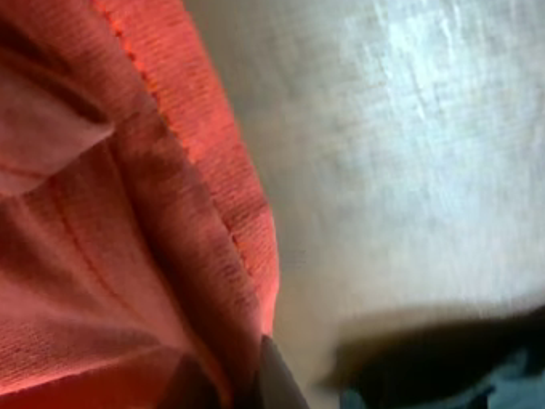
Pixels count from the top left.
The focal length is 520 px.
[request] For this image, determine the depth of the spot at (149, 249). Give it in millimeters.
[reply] ~87 millimeters.
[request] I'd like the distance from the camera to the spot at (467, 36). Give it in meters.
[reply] ~0.075 meters.
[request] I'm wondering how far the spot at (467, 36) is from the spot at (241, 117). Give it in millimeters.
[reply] ~34 millimeters.
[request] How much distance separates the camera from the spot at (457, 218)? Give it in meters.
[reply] ~0.111 meters.
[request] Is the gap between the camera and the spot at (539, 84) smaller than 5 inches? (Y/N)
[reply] Y.
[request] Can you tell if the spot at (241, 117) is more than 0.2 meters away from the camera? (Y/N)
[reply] N.
